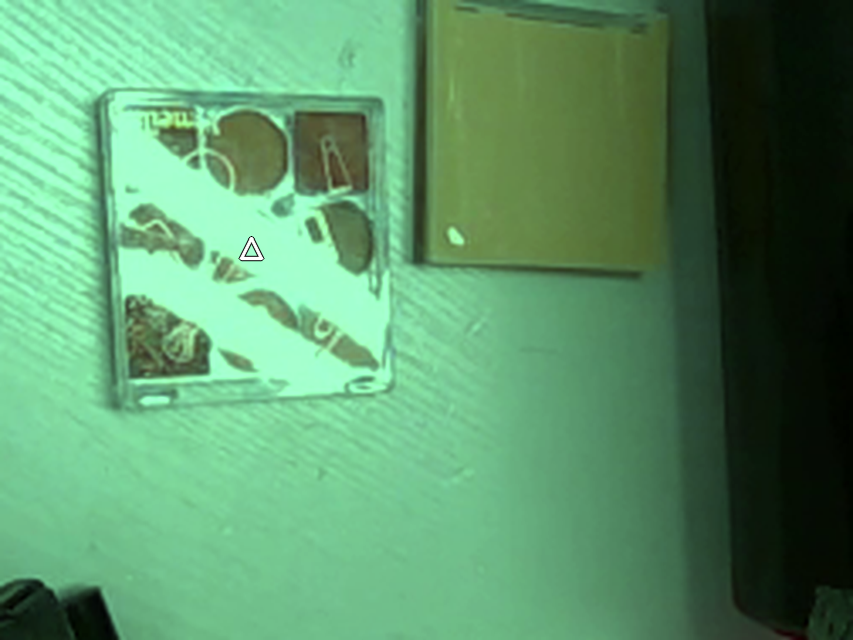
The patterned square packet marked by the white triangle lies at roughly 0.312 meters from the camera.
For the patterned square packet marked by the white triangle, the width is 0.067 meters.
